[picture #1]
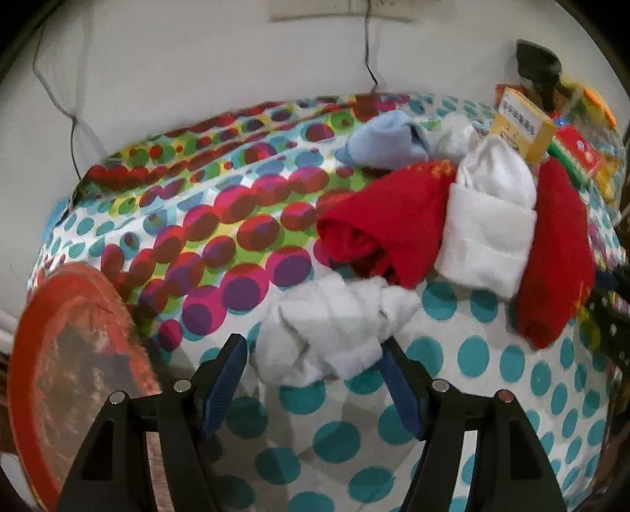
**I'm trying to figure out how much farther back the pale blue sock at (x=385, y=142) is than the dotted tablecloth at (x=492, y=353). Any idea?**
My estimate is 26mm.

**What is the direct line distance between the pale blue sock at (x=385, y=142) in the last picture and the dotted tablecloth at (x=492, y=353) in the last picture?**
Around 150mm.

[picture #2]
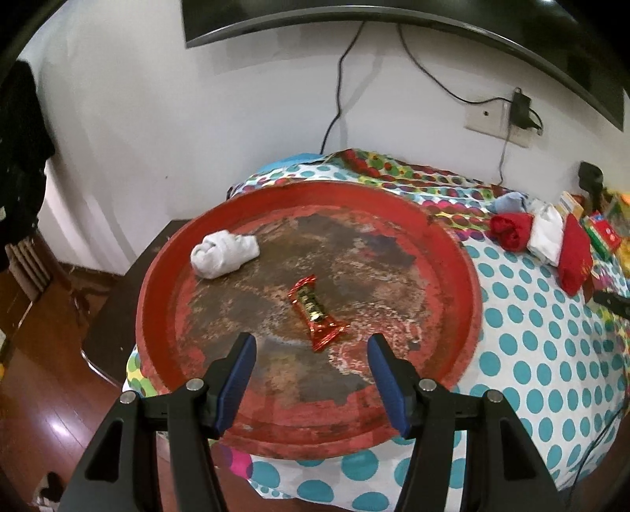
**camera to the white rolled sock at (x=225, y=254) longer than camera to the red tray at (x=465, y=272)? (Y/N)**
Y

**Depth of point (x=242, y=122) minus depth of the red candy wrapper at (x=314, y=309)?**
Estimated 245mm.

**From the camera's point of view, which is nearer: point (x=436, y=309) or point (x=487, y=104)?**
The nearer one is point (x=436, y=309).

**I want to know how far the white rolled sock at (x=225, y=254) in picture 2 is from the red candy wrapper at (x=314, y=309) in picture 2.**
My estimate is 113mm.

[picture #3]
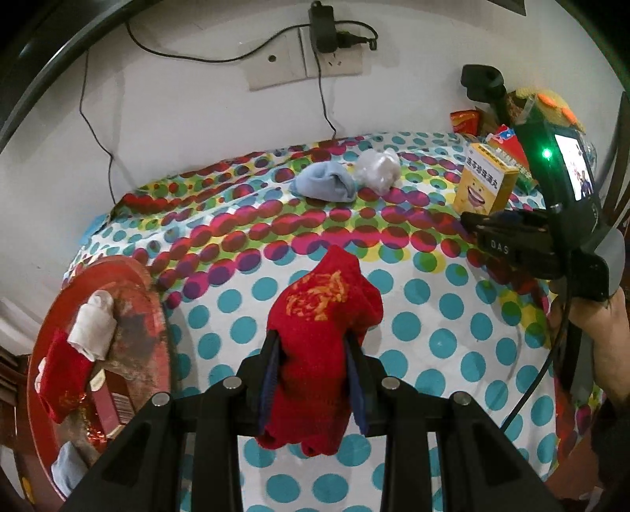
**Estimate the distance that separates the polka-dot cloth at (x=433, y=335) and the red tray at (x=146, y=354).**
My estimate is 260mm.

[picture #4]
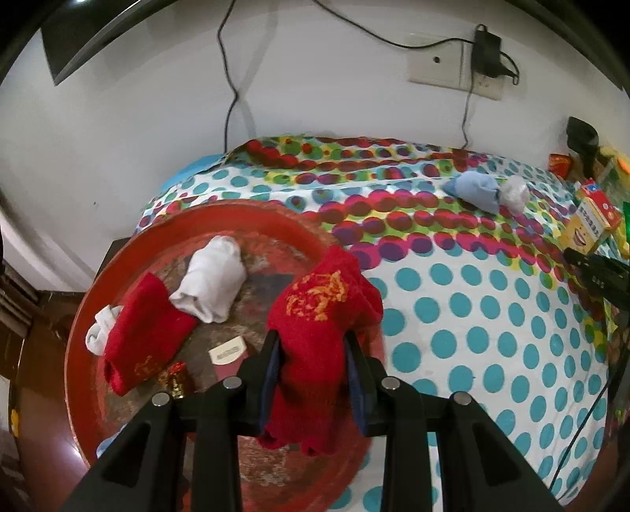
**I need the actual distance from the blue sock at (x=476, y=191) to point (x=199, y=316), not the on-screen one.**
Best guess: 311mm.

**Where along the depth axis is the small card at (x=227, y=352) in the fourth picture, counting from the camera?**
About 158mm.

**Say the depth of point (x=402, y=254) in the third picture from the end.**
About 261mm.

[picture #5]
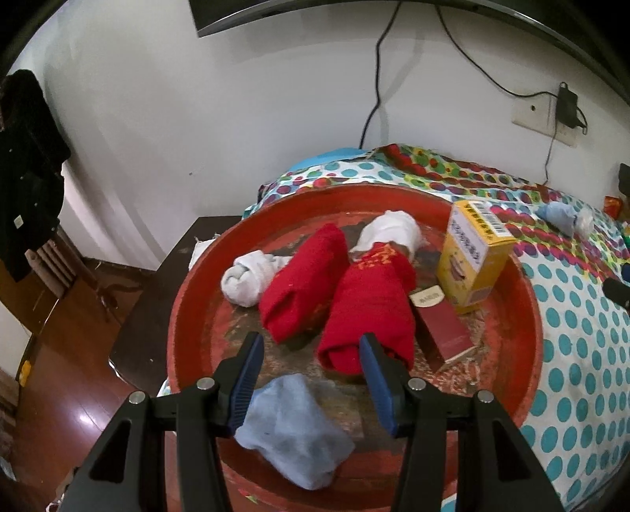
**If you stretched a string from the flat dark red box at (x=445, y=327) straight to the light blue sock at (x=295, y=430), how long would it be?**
My estimate is 123mm.

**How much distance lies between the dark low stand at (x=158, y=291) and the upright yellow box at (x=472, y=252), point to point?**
That's roughly 585mm.

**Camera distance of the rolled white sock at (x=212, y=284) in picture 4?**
Its depth is about 175mm.

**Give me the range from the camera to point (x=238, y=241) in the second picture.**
I'd say 256mm.

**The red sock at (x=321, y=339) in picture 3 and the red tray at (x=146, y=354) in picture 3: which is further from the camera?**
I think the red tray.

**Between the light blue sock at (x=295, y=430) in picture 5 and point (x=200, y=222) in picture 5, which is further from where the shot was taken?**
point (x=200, y=222) in picture 5

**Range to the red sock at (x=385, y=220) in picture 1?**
I'd estimate 104mm.

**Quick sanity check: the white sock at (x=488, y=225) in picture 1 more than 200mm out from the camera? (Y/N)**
N

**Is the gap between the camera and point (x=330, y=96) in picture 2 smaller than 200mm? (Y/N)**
N

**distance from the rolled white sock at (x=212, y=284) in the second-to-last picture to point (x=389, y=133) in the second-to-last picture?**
Around 344mm.

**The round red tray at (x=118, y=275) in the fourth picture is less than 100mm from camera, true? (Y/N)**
N

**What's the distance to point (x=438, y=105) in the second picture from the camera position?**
Somewhere near 331mm.

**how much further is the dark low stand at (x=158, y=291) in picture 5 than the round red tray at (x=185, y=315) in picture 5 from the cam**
Roughly 284mm.

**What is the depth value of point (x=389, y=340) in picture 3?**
It's roughly 173mm from the lens.

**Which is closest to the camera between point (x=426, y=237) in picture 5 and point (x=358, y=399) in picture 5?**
Point (x=358, y=399) in picture 5 is nearer the lens.

